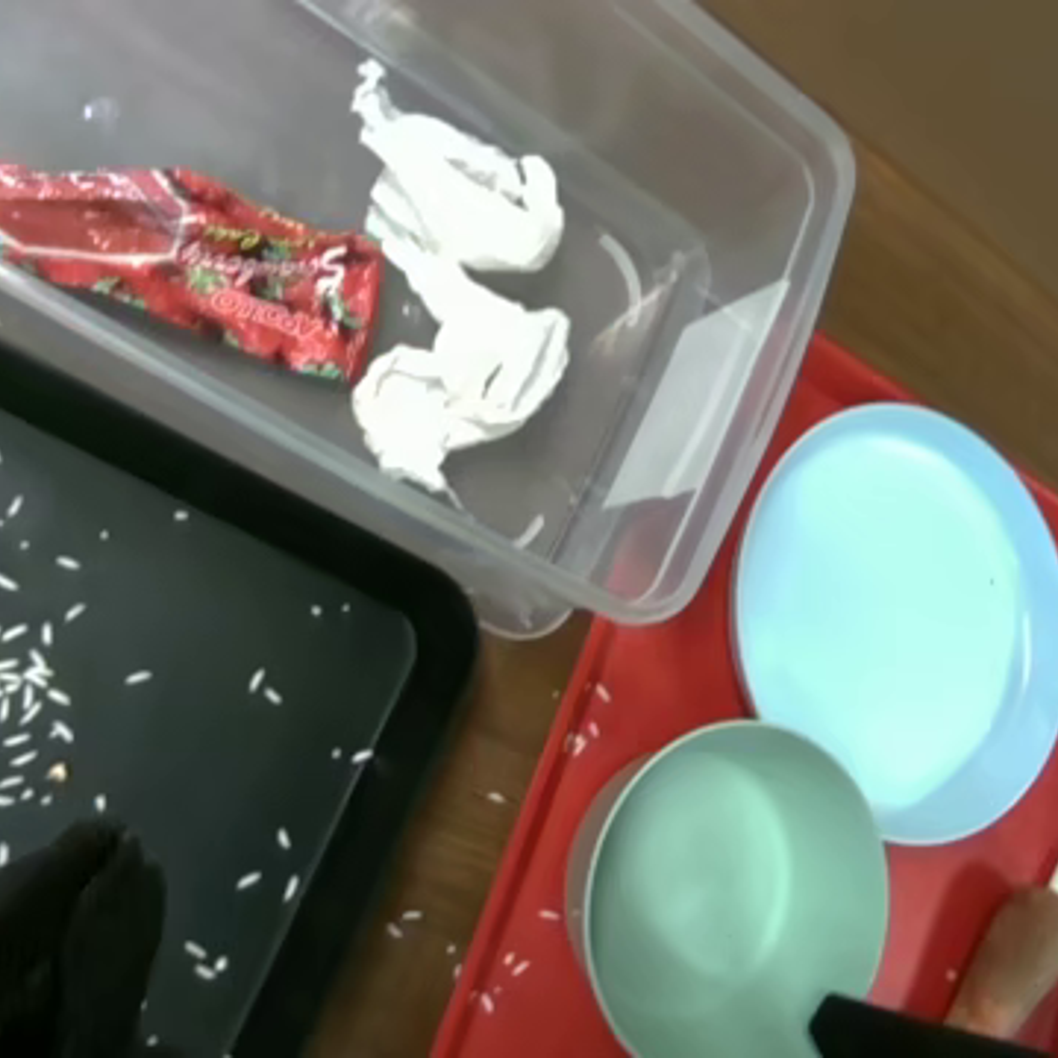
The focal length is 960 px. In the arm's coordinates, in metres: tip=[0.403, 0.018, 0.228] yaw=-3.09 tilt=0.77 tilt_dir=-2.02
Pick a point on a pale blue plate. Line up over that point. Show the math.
Pale blue plate: at (897, 589)
Where the gripper would land: (295, 767)
Gap right in the image ≈ 0.249 m
Gap up in the image ≈ 0.075 m
Image right, in the arm's axes = (cos(yaw), sin(yaw)) = (cos(-3.09), sin(-3.09)) = (-0.999, -0.052)
Image up, in the arm's axes = (-sin(yaw), cos(yaw)) = (0.052, -0.999)
Move = gap right × image right + gap up × image up = 0.249 × (-0.999, -0.052) + 0.075 × (0.052, -0.999) = (-0.245, -0.088) m
Goal = tip + move = (0.403, 0.018) + (-0.245, -0.088) = (0.158, -0.070) m
Distance to move = √((-0.245)² + (-0.088)²) = 0.260 m
Lined up already (within 0.02 m)? 0.260 ≥ 0.02, so no
